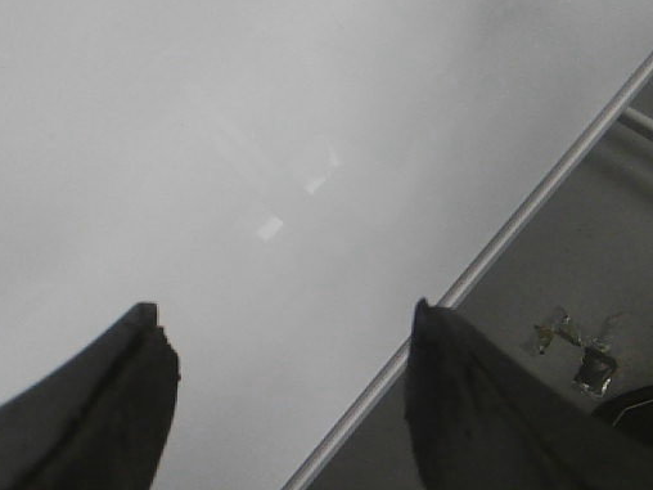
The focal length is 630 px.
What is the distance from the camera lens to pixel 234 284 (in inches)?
13.96

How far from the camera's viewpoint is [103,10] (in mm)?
264

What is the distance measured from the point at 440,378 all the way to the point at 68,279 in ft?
0.78

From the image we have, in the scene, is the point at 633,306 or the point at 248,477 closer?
the point at 248,477

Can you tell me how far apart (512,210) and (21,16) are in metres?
0.35

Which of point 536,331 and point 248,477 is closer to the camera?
point 248,477

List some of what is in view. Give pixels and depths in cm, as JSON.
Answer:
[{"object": "metal strip", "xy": [525, 208], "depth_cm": 47.3}]

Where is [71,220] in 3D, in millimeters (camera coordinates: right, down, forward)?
(-119, -11, 288)

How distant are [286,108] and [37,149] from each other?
128 millimetres

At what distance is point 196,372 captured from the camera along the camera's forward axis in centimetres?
35.8

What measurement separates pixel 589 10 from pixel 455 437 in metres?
0.42

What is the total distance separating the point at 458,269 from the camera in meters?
0.46

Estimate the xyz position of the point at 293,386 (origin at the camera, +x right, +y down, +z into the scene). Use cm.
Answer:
(-2.1, 8.9, 40.5)

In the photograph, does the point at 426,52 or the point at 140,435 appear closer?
the point at 140,435

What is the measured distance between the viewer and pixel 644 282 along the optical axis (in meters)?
1.15

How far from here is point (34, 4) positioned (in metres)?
0.25

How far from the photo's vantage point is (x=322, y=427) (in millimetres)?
432

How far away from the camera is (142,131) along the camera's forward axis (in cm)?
29.3
